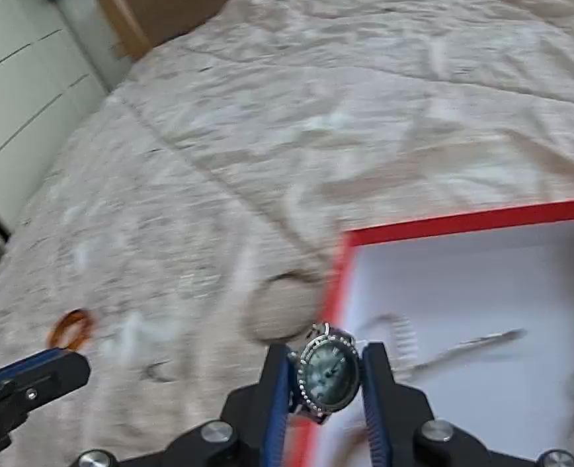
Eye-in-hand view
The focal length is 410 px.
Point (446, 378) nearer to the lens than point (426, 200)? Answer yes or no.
yes
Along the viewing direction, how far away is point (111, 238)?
Somewhere near 554mm.
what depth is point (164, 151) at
Depth: 707mm.
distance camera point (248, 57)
Depth: 965mm.
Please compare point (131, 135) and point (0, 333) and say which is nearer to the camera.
It looks like point (0, 333) is nearer.
